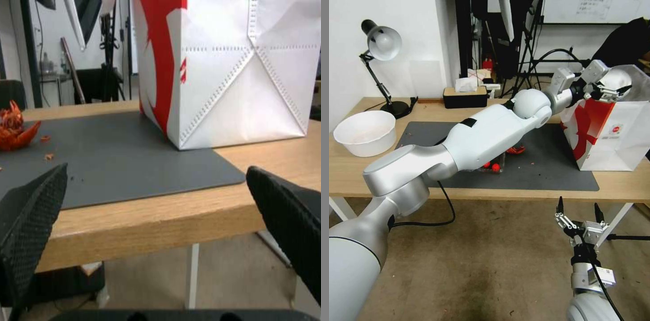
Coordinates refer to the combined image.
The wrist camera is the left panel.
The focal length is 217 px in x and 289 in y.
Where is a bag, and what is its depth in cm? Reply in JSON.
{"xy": [235, 67], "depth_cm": 27.4}
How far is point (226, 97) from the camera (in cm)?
28.0
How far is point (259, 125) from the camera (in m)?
0.29
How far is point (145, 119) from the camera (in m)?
0.47
